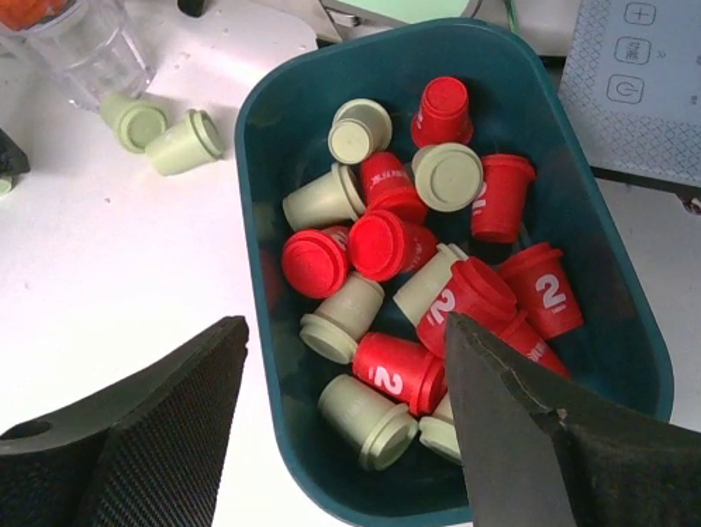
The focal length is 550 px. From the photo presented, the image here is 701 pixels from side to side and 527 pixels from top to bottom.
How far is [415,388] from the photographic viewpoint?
0.26 metres

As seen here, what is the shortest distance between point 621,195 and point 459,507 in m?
0.20

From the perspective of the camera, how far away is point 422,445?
0.27 meters

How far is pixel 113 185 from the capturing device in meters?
0.37

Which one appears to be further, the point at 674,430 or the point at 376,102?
the point at 376,102

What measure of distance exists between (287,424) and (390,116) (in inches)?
7.98

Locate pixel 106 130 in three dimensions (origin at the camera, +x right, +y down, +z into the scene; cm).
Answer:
(-17.4, -9.5, 39.0)

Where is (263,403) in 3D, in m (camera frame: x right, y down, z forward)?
(-0.047, 0.076, 0.301)

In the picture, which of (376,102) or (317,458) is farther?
(376,102)

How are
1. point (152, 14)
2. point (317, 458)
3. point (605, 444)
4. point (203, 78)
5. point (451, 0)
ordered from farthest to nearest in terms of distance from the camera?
1. point (152, 14)
2. point (203, 78)
3. point (451, 0)
4. point (317, 458)
5. point (605, 444)

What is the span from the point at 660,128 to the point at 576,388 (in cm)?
23.2

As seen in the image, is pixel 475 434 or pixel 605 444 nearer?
pixel 605 444

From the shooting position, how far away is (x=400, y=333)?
0.30m

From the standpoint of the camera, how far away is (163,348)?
1.056 ft

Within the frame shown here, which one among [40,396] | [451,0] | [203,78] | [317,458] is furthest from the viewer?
[203,78]

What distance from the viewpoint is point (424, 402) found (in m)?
0.26

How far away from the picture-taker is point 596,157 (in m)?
0.27

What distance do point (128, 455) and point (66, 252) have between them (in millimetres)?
326

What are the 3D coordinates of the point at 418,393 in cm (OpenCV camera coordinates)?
(3.2, 6.1, 26.0)

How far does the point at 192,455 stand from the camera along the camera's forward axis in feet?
0.33

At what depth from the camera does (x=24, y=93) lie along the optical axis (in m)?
0.42

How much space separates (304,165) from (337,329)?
119 mm

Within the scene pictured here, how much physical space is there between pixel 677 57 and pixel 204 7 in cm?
32.2
